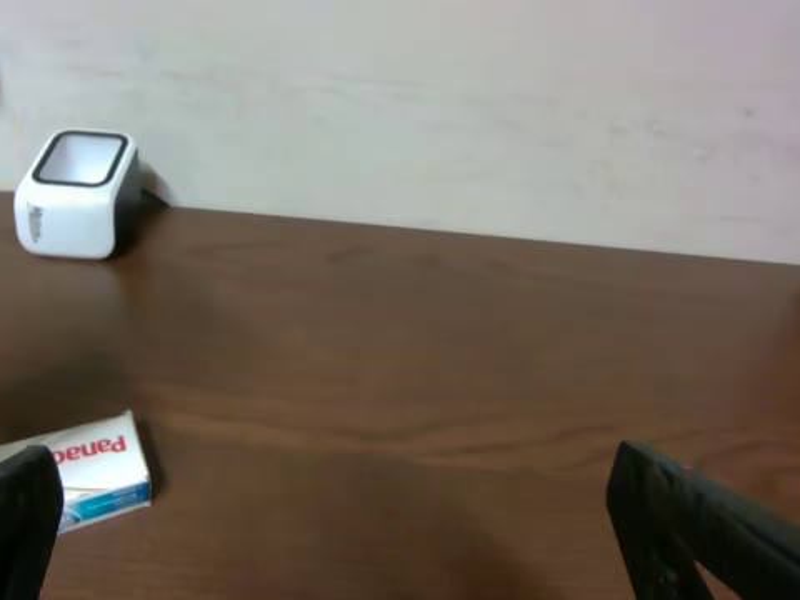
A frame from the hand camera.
Prompt: Camera-to-box near (97,452) range?
Response: 267 mm.

Prompt: In this wrist-cam shot, is the box near (97,452) on the left or the right side of the fingers?
Response: Left.

